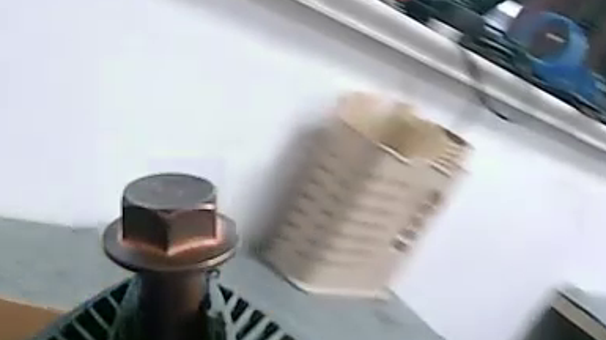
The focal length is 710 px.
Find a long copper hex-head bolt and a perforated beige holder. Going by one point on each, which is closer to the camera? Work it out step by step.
Long copper hex-head bolt: pixel (172, 235), depth: about 11.1 cm
Perforated beige holder: pixel (381, 169), depth: about 63.0 cm
Depths: 11.1 < 63.0
Closer to the camera: long copper hex-head bolt
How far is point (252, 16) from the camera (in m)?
0.557
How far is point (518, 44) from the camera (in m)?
0.792
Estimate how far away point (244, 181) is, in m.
0.650
